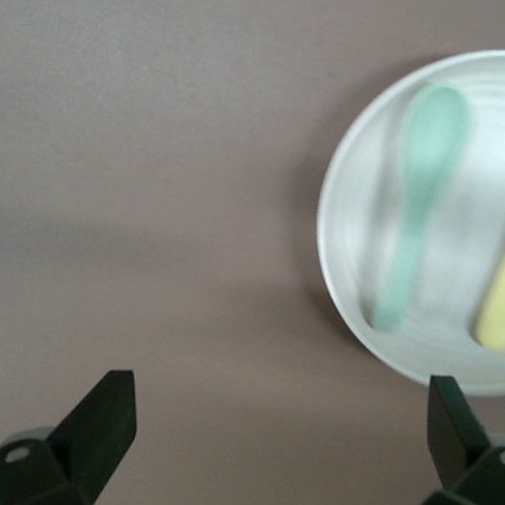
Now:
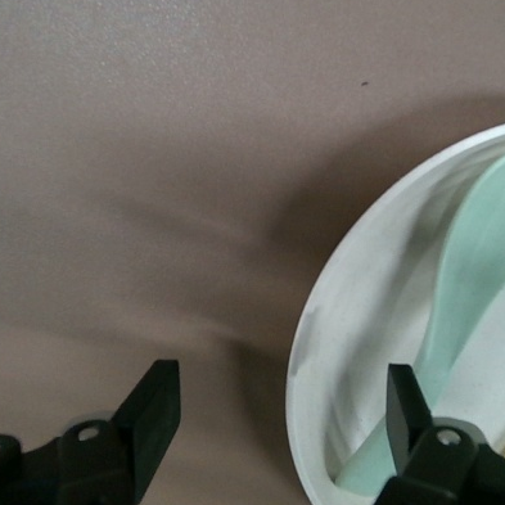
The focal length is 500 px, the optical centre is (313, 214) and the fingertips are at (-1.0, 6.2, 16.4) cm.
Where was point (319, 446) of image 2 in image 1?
[356, 305]
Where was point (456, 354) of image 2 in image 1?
[425, 226]
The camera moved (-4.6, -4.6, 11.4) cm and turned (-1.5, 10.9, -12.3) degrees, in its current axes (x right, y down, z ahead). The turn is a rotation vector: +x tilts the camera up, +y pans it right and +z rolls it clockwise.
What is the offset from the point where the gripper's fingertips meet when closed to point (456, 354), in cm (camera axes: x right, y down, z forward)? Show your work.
Same point in image 1: (425, 226)
Lens distortion: small
Corrected for the turn = (425, 226) rotated by (1.5, -10.9, 12.3) degrees = (325, 226)
Disparity in x = 325 - 456 = -131 px
Pixels from centre = 325 - 313 = 12 px
Depth = (focal length · move right - pixels from centre · move ahead) / disparity = (500 · (-4.6) - 12 · 11.4) / (-131) = (-2300 - 136.8) / (-131) = -2436.8 / (-131) = 18.6 cm
Right of the camera = (x - centre x) · depth / focal length = (456 - 313) · 18.6 / 500 = 5.3 cm
Down from the camera = (y - centre y) · depth / focal length = (354 - 214) · 18.6 / 500 = 5.2 cm
Offset = (right, down, depth) - fingertips = (5.3, 5.2, 18.6) - (-1.0, 6.2, 16.4) = (6.3, -1.0, 2.2) cm
Between the fingers? no
